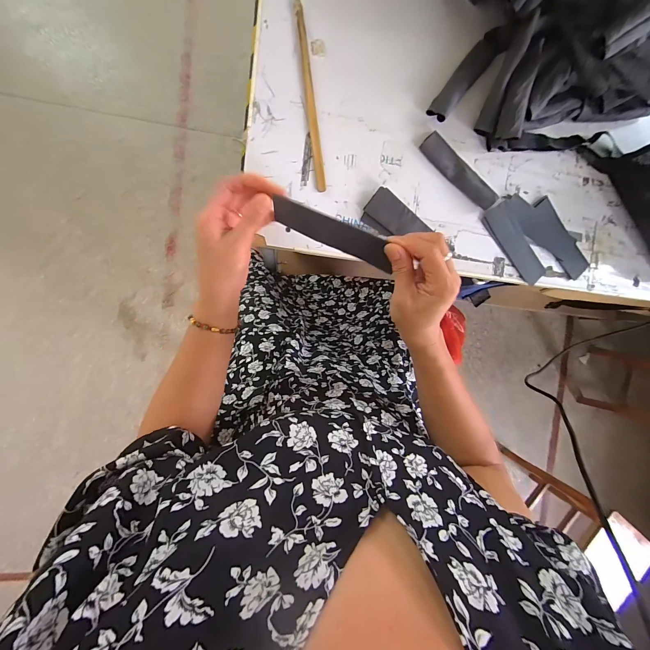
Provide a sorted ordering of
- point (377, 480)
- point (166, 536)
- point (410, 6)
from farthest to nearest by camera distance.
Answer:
point (410, 6), point (377, 480), point (166, 536)

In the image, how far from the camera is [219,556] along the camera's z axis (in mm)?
183

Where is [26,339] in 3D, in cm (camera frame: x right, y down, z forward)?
(-116.0, 5.5, 111.8)

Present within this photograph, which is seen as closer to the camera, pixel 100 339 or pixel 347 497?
pixel 347 497

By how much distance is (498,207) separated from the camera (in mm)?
479

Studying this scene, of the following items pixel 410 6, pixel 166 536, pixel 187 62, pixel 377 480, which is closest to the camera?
pixel 166 536

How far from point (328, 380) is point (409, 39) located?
564 millimetres

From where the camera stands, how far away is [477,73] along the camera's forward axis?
448 millimetres

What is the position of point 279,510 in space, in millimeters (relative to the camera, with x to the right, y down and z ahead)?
(-34, 137, 213)

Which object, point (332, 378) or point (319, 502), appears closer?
point (319, 502)

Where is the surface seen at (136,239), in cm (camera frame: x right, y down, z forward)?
(-76.4, -34.5, 116.4)

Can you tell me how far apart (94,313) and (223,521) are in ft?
4.260

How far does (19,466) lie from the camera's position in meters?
1.094

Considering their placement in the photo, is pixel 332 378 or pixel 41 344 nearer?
pixel 332 378

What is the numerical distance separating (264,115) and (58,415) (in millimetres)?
1341

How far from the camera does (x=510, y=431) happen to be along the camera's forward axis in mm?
1429

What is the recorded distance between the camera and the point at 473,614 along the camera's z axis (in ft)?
0.574

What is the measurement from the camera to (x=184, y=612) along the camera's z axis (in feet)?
0.522

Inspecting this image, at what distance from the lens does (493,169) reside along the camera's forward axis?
48.6cm

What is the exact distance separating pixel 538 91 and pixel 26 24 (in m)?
1.717

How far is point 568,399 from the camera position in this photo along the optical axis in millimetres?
1516

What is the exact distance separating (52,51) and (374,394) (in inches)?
67.05

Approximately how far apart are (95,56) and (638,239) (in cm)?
183.4
